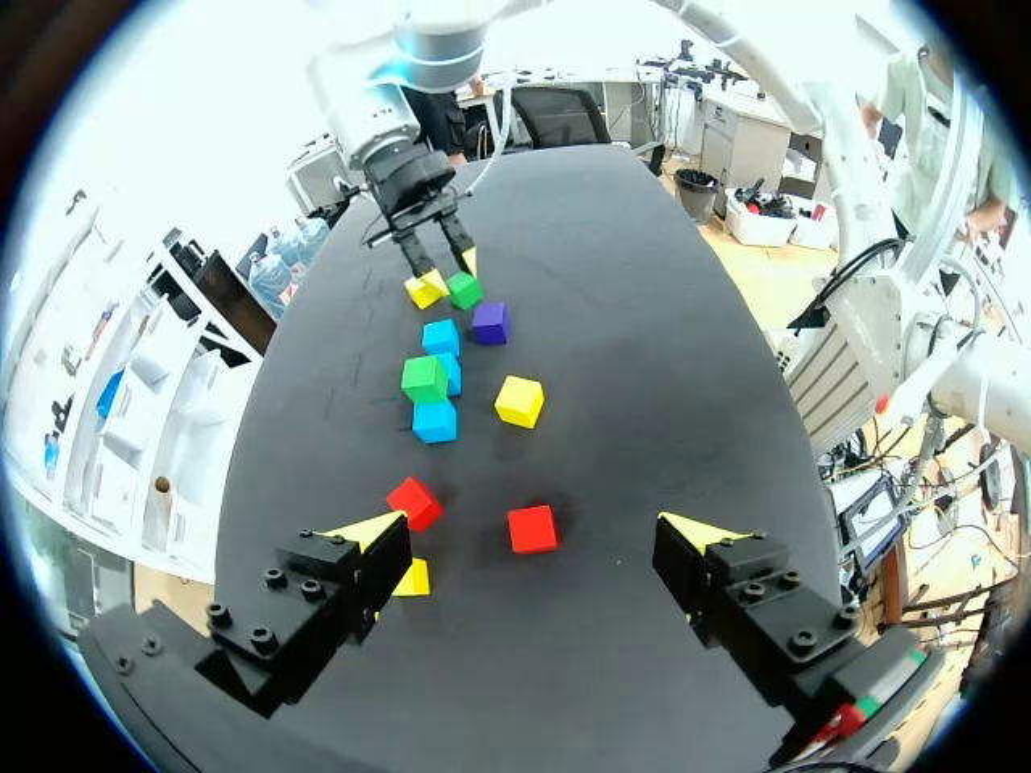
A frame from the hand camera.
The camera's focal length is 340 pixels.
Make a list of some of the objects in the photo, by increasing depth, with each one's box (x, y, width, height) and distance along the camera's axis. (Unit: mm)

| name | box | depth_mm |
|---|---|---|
| yellow cube | [393, 557, 37, 40] | 218 |
| red cube | [507, 506, 52, 48] | 223 |
| red cube | [387, 477, 56, 56] | 242 |
| green cube | [401, 356, 47, 48] | 266 |
| yellow cube | [495, 375, 49, 55] | 277 |
| blue cube | [412, 401, 46, 43] | 279 |
| blue cube | [437, 353, 25, 43] | 310 |
| purple cube | [472, 301, 37, 44] | 327 |
| blue cube | [422, 319, 37, 40] | 328 |
| green cube | [446, 272, 37, 39] | 365 |
| yellow cube | [404, 277, 42, 32] | 383 |
| black office chair | [495, 85, 170, 91] | 1095 |
| white storage bin | [727, 190, 70, 56] | 1428 |
| black trash bin | [675, 169, 43, 56] | 1460 |

